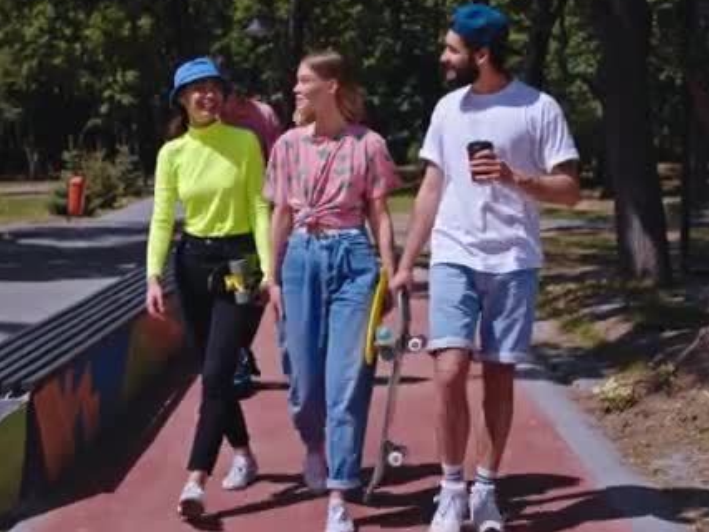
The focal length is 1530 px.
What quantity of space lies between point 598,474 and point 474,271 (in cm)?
163

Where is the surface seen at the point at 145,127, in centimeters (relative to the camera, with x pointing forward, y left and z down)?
(5736, 782, -518)

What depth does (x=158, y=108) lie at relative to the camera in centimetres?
5219

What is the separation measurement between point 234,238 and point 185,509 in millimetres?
1136

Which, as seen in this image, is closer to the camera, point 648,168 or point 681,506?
point 681,506

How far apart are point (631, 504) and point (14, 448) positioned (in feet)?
8.15

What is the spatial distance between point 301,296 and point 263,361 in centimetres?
487

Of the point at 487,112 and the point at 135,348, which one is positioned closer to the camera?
the point at 487,112

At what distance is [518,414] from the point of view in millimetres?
8309

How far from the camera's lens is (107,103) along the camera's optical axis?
57770 millimetres

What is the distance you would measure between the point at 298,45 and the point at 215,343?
87.8 feet

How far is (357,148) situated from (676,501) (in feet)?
6.33

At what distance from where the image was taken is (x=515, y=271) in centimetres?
544

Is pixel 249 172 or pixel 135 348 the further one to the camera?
pixel 135 348

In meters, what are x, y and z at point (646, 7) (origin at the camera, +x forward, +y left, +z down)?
(13.75, -2.63, -2.32)

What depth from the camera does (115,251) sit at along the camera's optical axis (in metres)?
22.9

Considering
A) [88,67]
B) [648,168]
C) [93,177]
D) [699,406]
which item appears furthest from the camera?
[88,67]

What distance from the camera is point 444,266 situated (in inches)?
216

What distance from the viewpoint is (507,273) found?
543 cm

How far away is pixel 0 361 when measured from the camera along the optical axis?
7133 mm

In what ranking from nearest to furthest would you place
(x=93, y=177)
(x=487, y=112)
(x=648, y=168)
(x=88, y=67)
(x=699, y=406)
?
(x=487, y=112) < (x=699, y=406) < (x=648, y=168) < (x=93, y=177) < (x=88, y=67)

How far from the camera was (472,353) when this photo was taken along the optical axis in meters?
5.52

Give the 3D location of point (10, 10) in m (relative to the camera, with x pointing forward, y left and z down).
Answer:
(37.73, 8.44, -6.26)
